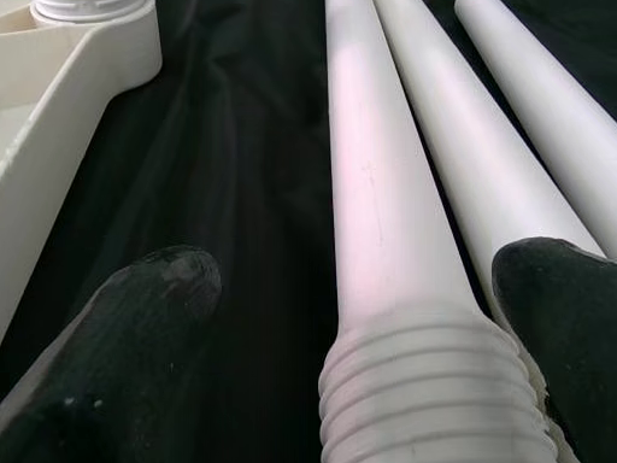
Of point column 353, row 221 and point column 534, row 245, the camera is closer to point column 534, row 245.
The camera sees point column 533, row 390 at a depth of 10 centimetres.
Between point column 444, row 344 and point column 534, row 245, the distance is 3 centimetres.
